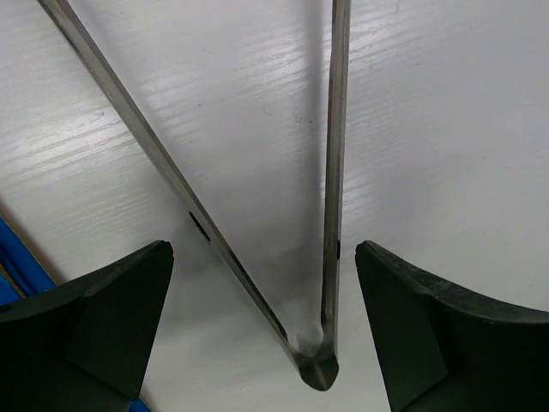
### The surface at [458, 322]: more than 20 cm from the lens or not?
no

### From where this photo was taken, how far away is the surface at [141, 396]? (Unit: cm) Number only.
17.4

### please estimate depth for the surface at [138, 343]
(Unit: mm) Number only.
116

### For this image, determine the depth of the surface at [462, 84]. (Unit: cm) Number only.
15.7

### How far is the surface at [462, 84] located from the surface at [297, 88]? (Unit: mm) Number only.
80

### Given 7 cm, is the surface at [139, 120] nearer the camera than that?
no

